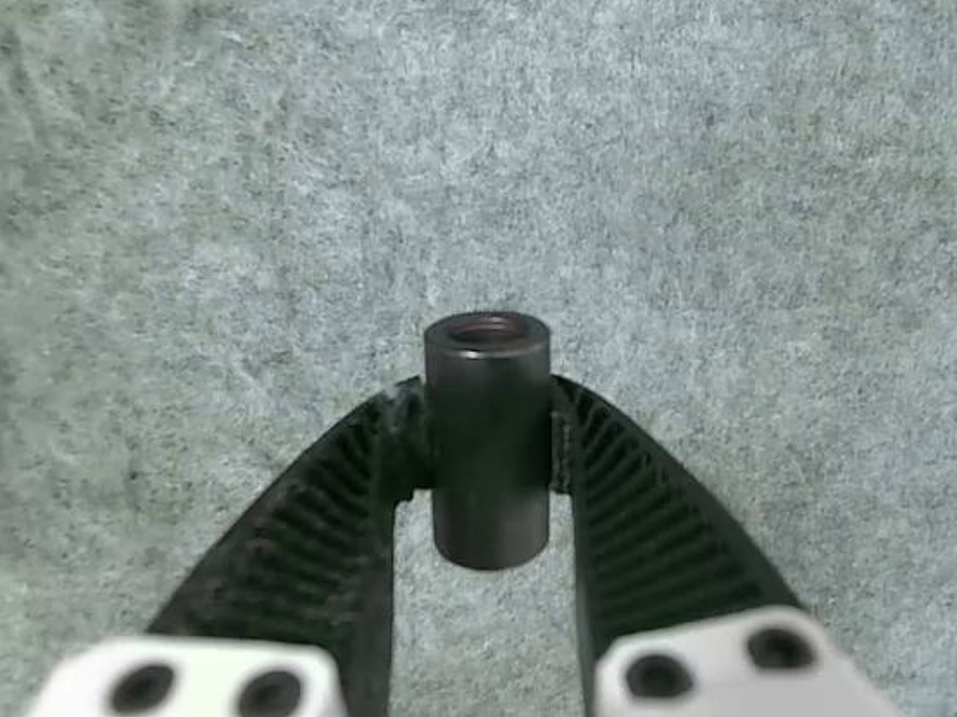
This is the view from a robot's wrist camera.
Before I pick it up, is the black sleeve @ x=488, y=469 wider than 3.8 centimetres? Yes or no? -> no
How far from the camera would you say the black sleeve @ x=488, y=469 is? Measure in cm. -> around 12.6 centimetres
